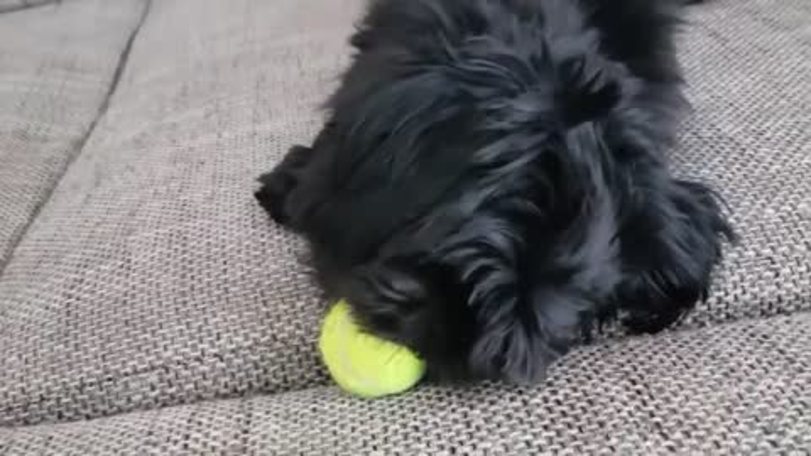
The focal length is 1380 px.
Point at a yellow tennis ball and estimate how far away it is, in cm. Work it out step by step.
Position in the image: (365, 358)
Edge pixels: (321, 328), (413, 385)
Size in pixels = √((413 - 321)² + (385 - 328)²) = 108 px
Physical size ≈ 6.3 cm
Depth = focal length · physical size / size in pixels = 1380 · 6.3 / 108 = 80.5 cm
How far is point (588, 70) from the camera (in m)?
0.818
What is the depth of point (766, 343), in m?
0.831
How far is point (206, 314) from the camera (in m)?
0.914
